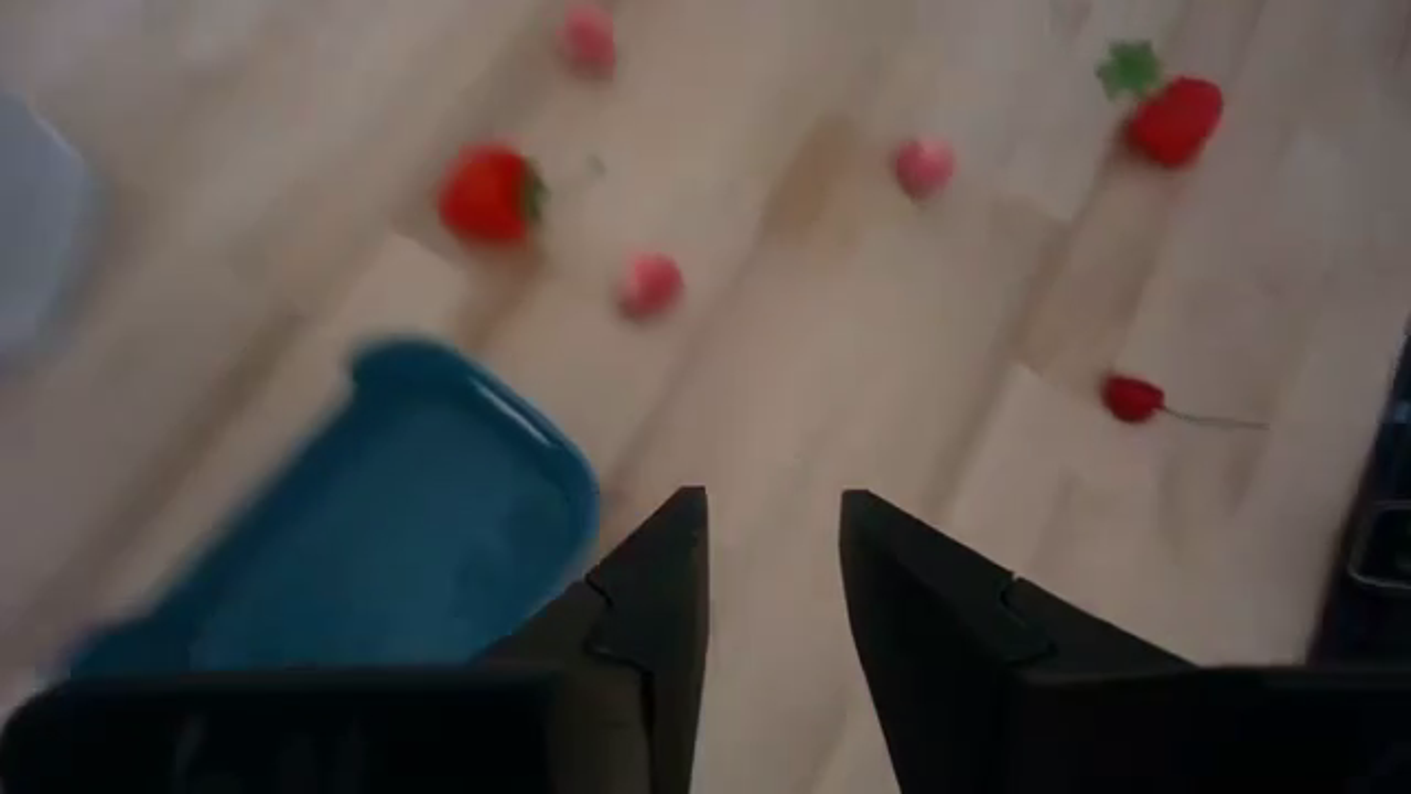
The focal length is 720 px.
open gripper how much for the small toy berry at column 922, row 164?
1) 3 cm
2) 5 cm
1

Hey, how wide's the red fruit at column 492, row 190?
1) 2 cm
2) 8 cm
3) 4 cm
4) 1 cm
3

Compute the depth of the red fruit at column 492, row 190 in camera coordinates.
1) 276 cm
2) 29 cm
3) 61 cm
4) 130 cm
2

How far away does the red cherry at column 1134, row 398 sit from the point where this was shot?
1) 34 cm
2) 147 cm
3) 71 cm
1

